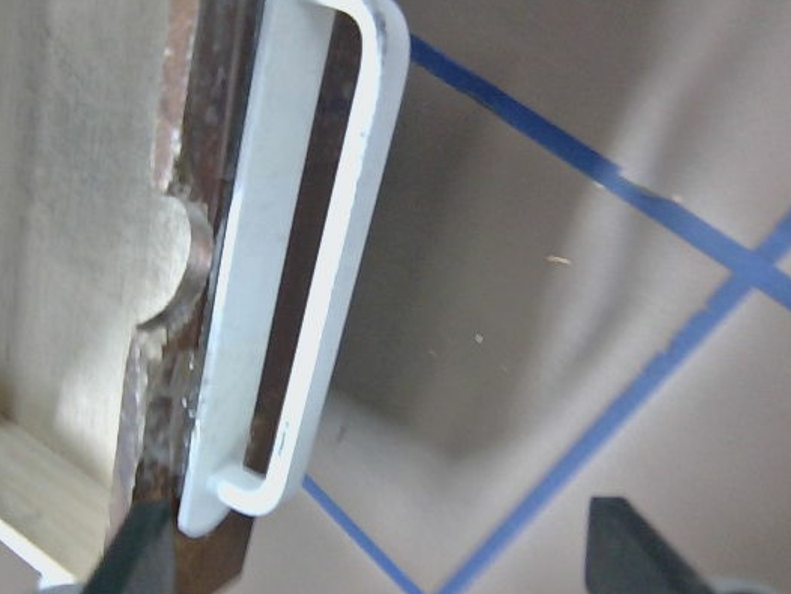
Do you need to move left to be aligned with the handle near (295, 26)?
yes
In the gripper's own frame, where vertically is the handle compared with the gripper's line of pointing? Use a full sentence.
Seen from the wrist camera, the handle sits off the gripper axis vertically, at 11.2 centimeters up.
How far must the jaws travel forward to reach the level of the handle? Use a full sentence.
The forward distance from the fingertips along the gripper's axis to the handle is 4.4 centimeters.
